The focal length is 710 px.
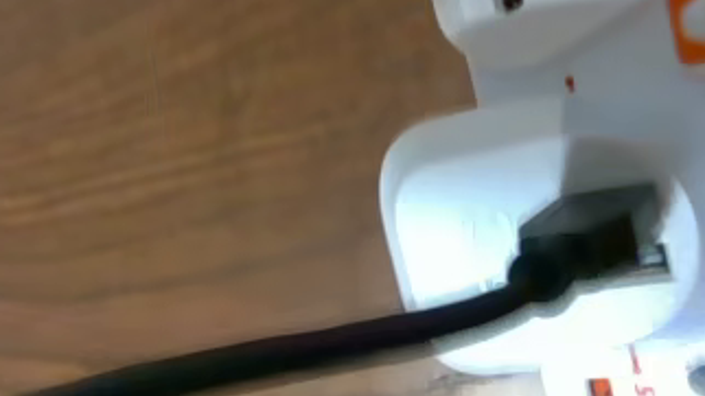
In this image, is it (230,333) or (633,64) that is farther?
(230,333)

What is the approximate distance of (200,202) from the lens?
23.0 cm

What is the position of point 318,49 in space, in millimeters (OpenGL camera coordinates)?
(-9, 41, -199)

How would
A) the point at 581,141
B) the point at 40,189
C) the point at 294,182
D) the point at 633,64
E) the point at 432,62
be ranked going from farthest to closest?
the point at 40,189
the point at 294,182
the point at 432,62
the point at 633,64
the point at 581,141

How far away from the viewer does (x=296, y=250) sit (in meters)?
0.217

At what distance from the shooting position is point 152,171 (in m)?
0.237

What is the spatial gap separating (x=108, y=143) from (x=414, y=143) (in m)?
0.145

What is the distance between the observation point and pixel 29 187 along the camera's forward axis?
0.266 m

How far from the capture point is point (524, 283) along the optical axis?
0.262ft

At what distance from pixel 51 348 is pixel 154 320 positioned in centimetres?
5.7

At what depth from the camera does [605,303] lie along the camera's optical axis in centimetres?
12.0

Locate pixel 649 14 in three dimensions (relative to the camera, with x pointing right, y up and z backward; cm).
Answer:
(5.6, 3.5, -13.0)

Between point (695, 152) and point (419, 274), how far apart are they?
55mm

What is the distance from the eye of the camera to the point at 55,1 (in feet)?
0.786

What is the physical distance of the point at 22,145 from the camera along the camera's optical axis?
262 millimetres

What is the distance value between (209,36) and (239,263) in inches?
2.76

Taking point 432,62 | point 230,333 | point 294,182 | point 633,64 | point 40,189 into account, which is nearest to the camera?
point 633,64

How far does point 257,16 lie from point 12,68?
10.3 cm

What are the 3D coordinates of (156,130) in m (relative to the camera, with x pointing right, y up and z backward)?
(-0.061, 0.021, -0.232)

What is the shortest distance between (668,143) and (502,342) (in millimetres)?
49

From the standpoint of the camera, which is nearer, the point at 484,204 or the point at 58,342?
the point at 484,204

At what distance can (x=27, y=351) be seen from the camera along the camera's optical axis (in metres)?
0.288

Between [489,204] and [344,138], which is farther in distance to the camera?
[344,138]
